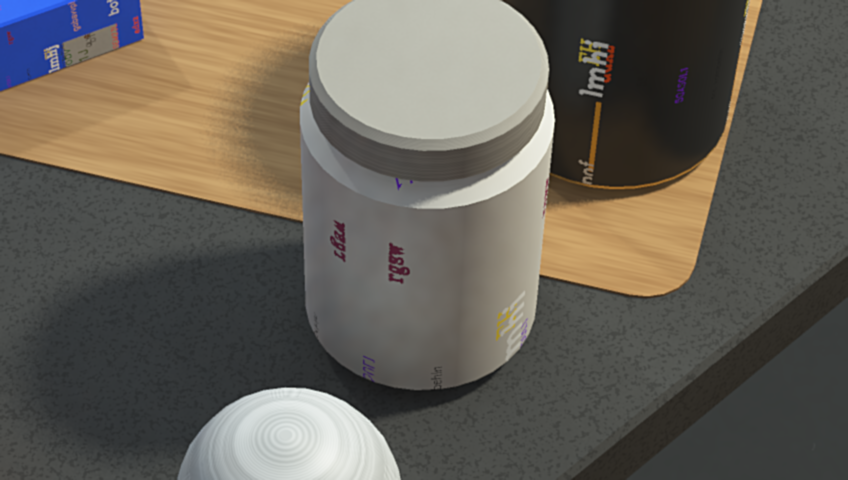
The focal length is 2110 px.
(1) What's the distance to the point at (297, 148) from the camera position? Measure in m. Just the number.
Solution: 0.644
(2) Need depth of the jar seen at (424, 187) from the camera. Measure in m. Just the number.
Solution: 0.521
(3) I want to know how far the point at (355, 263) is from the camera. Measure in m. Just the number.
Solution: 0.546
